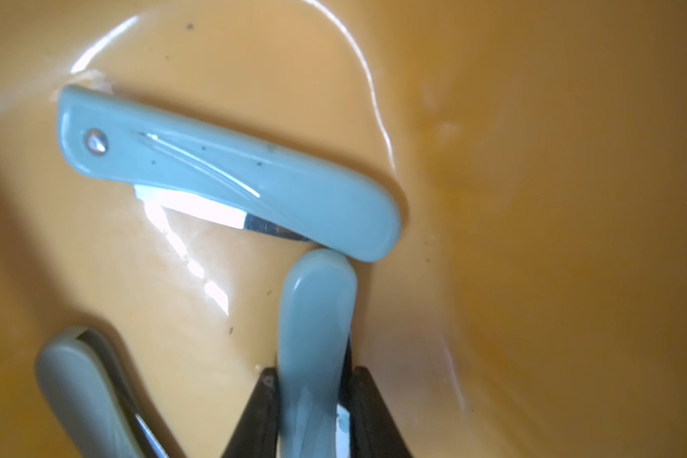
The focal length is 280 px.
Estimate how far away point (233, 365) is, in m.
0.100
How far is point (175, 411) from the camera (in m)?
0.104
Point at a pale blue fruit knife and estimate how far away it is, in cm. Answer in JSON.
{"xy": [214, 173], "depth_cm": 7.3}
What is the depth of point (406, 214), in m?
0.088
